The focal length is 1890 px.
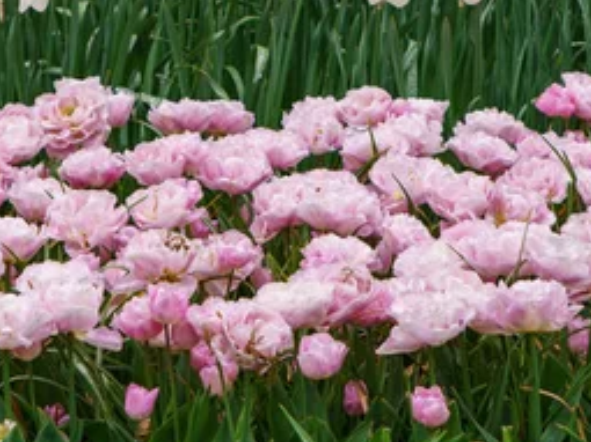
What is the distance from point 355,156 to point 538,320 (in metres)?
0.68

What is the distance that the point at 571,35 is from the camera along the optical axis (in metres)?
3.79

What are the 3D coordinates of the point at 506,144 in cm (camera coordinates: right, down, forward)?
(31, -11, 277)

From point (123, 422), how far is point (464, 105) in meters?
1.40

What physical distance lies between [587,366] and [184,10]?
1808mm

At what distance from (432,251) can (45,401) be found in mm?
510

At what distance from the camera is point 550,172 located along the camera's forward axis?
2.67 metres

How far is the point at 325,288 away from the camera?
7.14ft

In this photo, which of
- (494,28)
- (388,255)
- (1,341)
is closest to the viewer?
(1,341)

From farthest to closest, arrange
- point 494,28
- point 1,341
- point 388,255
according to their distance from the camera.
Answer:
point 494,28 → point 388,255 → point 1,341

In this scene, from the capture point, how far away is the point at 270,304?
2171 mm

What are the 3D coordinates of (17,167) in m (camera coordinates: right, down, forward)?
(-0.43, -0.08, 2.92)

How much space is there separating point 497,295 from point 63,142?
2.98 feet

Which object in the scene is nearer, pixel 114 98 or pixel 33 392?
pixel 33 392

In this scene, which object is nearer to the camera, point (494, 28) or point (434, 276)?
point (434, 276)

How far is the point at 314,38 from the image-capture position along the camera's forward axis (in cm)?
368

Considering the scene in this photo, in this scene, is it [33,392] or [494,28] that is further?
[494,28]

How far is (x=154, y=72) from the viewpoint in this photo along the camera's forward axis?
3.72 m

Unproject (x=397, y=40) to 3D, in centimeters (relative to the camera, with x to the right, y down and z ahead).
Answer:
(19, -34, 359)

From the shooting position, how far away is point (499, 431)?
2.28 metres

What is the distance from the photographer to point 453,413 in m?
2.24

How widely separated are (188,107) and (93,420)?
2.47 feet

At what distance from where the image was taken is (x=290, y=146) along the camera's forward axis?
2704 mm
